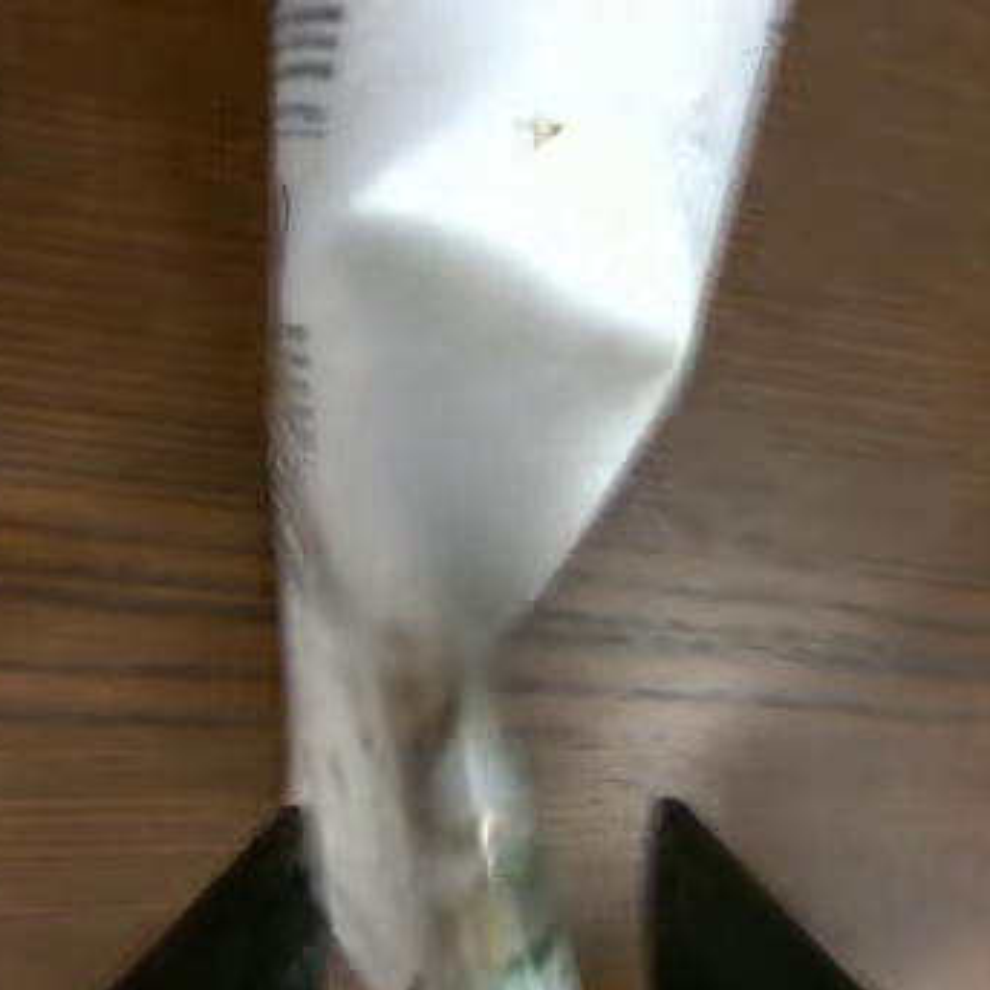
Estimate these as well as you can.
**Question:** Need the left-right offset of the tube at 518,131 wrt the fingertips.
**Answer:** 0.004 meters to the right

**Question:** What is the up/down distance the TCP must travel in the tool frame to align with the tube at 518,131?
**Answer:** 0.066 meters up

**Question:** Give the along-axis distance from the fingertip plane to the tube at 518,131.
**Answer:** 0.041 meters

